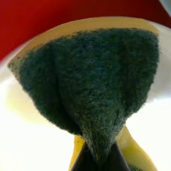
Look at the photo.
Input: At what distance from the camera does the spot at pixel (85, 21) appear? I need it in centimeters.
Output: 13.4 centimeters
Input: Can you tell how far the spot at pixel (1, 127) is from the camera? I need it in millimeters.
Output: 143 millimeters
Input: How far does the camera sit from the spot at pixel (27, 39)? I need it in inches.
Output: 5.2 inches
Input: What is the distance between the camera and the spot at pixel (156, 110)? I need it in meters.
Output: 0.163 meters
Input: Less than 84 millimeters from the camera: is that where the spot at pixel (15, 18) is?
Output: nope
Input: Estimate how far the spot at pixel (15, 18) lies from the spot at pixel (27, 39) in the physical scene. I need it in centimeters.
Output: 1.4 centimeters
